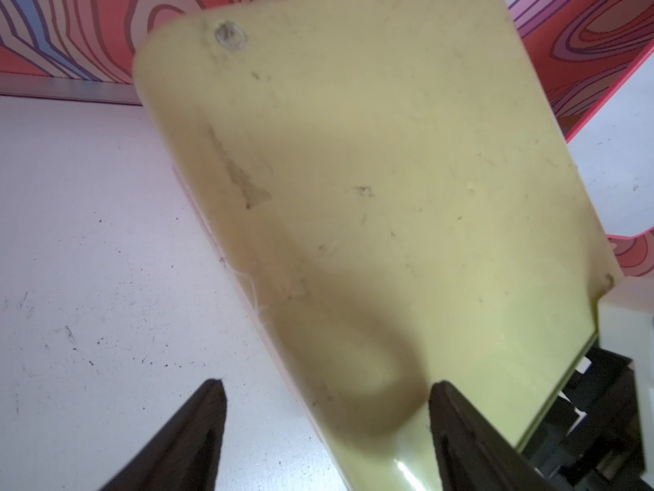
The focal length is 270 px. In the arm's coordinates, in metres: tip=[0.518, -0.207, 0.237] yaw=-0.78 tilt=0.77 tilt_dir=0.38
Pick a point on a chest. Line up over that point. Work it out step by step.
Chest: at (366, 170)
Spot straight below the gripper: (335, 396)
Gap right in the image ≈ 0.007 m
Gap up in the image ≈ 0.075 m
Image right, in the arm's axes = (cos(yaw), sin(yaw)) = (cos(-0.78), sin(-0.78)) = (0.711, -0.703)
Image up, in the arm's axes = (-sin(yaw), cos(yaw)) = (0.703, 0.711)
Move = gap right × image right + gap up × image up = 0.007 × (0.711, -0.703) + 0.075 × (0.703, 0.711) = (0.058, 0.048) m
New position = tip + move = (0.518, -0.207) + (0.058, 0.048) = (0.576, -0.159) m
Distance to move = √(0.058² + 0.048²) = 0.075 m
Lined up to begin with (within 0.02 m)? 0.075 ≥ 0.02, so no
